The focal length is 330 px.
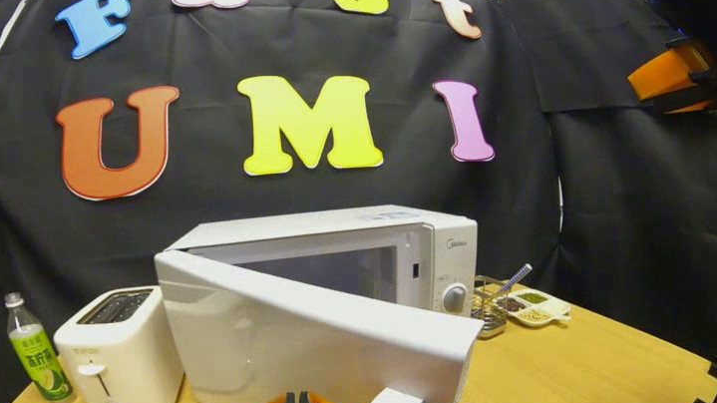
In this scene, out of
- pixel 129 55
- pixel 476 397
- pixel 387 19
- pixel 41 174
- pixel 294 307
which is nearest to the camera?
pixel 294 307

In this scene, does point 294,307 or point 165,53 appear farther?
point 165,53

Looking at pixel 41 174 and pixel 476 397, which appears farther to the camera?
pixel 41 174

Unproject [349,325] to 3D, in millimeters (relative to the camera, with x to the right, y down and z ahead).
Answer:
(-3, 62, 131)

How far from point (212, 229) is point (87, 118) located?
497 millimetres

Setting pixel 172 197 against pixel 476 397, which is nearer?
pixel 476 397

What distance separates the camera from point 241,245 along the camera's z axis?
0.322 m

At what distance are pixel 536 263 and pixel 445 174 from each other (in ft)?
1.568

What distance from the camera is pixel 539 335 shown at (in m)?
0.476

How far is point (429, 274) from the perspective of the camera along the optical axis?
389 mm

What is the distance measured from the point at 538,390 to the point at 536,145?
863 mm

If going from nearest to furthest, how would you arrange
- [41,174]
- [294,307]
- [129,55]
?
1. [294,307]
2. [41,174]
3. [129,55]

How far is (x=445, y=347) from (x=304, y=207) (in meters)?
0.637

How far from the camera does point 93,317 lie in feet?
0.861

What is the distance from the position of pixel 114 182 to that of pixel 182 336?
49.9cm

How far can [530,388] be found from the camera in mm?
322

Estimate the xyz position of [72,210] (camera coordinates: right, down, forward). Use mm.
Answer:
(-603, -11, 482)

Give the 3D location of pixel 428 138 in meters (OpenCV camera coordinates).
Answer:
(0.190, -0.197, 0.838)

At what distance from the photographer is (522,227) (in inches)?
35.86

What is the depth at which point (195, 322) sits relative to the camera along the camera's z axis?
22.1 cm

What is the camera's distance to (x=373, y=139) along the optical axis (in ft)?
2.641

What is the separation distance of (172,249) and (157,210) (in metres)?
0.364

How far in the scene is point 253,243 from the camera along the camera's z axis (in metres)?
0.328
